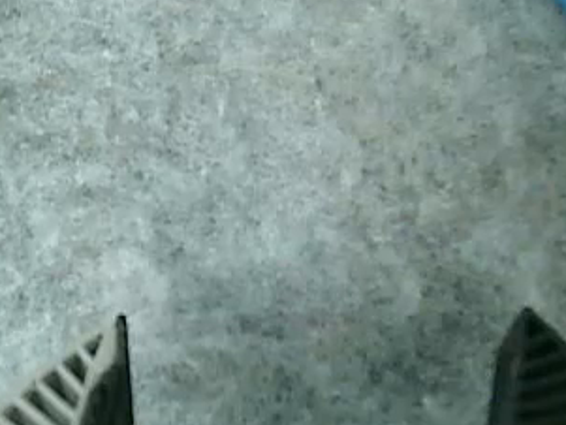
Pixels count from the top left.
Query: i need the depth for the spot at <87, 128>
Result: About 0.158 m
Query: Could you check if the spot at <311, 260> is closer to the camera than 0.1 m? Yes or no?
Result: No
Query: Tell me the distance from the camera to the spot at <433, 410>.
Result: About 0.142 m
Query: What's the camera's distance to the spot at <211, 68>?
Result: About 0.159 m
